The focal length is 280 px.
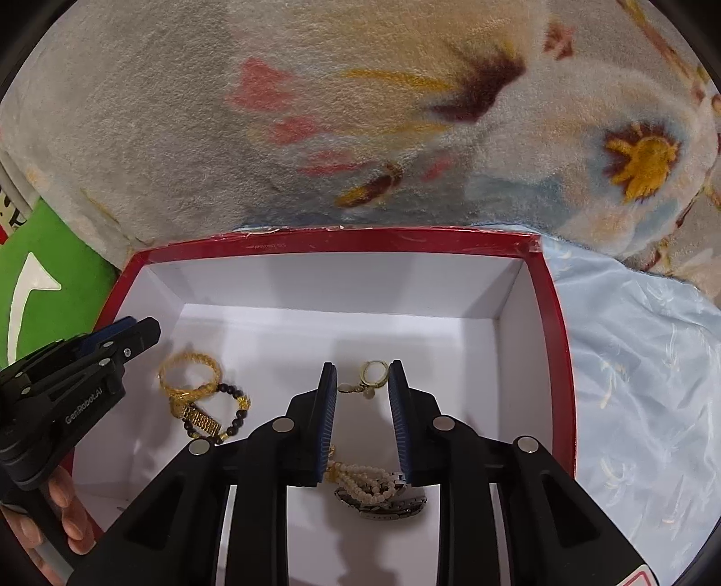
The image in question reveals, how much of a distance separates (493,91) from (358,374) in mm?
199

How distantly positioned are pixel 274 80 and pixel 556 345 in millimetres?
192

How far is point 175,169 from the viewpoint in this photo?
0.170 meters

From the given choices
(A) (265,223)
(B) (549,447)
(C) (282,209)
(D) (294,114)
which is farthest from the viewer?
(A) (265,223)

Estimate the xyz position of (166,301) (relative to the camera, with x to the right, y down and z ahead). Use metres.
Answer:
(-0.208, -0.002, 0.244)

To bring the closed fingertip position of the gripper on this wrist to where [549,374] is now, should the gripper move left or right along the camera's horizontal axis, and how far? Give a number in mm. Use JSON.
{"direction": "right", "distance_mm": 84}

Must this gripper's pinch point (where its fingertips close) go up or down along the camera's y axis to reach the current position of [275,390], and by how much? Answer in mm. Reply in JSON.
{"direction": "down", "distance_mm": 31}

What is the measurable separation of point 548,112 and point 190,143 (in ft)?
0.756

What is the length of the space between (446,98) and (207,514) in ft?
0.613

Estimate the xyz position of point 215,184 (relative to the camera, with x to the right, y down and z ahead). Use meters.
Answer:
(-0.120, -0.097, 0.190)

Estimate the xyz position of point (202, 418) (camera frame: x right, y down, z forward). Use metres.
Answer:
(-0.134, 0.097, 0.192)

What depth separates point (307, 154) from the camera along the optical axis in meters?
0.159

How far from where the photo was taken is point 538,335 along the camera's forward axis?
0.120 meters

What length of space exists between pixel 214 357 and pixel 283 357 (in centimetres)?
7.3

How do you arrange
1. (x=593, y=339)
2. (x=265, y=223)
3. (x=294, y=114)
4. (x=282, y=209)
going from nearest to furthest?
(x=294, y=114), (x=593, y=339), (x=282, y=209), (x=265, y=223)

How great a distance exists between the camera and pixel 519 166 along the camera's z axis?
0.452 feet

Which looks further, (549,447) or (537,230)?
(537,230)

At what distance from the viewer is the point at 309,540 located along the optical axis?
0.136 m

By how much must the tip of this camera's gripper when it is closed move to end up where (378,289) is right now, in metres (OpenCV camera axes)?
(0.010, -0.046, 0.059)

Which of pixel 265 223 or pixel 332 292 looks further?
pixel 265 223

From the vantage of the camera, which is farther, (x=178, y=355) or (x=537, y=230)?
(x=178, y=355)

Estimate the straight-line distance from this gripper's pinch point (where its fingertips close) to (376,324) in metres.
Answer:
0.089

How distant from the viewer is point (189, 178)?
0.181m

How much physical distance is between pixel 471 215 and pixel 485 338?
0.302 ft

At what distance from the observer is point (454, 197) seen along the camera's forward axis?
0.175 metres

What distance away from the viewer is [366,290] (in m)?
0.192

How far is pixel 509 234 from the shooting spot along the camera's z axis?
0.424 ft
